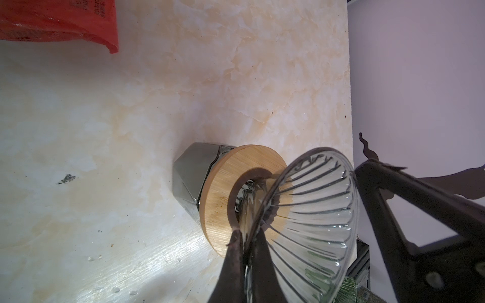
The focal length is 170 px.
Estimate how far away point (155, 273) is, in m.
0.209
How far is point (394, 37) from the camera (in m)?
0.420
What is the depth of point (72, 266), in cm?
16.8
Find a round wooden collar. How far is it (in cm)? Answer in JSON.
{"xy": [251, 161], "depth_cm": 15.2}
